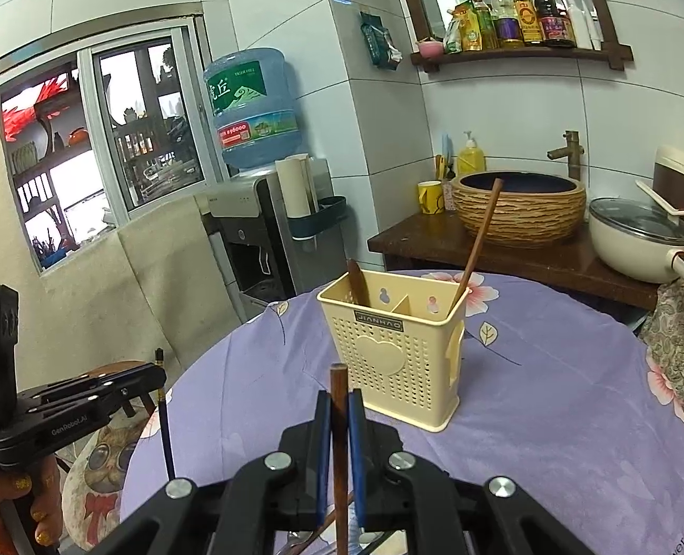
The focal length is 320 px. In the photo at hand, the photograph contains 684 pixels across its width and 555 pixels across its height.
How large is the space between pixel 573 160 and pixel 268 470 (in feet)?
3.456

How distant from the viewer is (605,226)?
0.493 metres

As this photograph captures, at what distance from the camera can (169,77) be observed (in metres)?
0.913

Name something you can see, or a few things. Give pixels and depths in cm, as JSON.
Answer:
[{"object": "dark handle", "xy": [357, 281], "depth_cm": 36.6}, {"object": "brown wooden chopstick", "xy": [338, 460], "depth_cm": 11.0}, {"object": "purple flowered tablecloth", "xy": [542, 434], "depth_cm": 26.9}, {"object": "cream perforated utensil holder", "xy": [403, 350], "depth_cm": 29.1}]

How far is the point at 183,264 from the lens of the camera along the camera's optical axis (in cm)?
103.6

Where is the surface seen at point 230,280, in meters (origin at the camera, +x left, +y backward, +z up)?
(0.424, -1.187, -0.006)

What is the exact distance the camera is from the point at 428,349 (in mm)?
272

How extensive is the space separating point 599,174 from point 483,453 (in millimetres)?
978

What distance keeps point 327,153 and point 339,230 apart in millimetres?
268

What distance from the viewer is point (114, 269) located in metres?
0.852

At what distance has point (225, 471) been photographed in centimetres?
31.5

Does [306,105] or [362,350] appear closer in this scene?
[362,350]

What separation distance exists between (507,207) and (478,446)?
0.545m

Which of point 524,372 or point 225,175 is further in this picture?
point 225,175

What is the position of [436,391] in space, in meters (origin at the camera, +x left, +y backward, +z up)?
(-0.094, -0.295, -0.111)

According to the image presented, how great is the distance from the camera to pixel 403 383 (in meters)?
0.317

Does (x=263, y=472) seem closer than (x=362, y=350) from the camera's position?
Yes

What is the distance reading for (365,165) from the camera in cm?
91.6
